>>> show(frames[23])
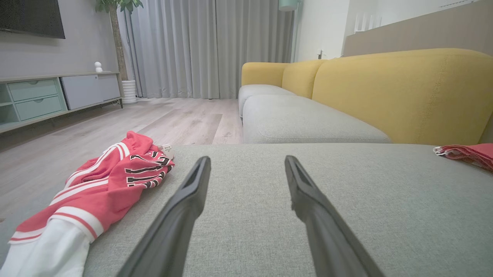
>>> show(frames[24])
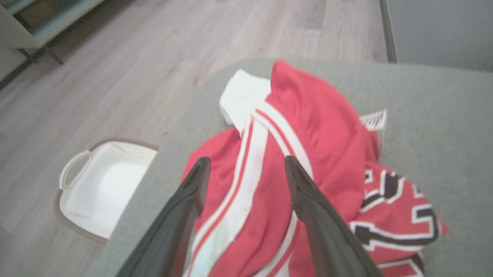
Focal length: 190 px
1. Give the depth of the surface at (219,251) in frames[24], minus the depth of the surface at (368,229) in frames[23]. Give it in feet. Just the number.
-0.4
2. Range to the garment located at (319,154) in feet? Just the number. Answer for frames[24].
0.4
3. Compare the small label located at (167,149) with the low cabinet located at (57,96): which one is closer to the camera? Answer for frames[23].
small label
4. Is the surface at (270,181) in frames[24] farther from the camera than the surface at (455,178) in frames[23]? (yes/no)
No.
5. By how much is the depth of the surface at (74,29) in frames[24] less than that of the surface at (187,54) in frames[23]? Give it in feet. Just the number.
6.8
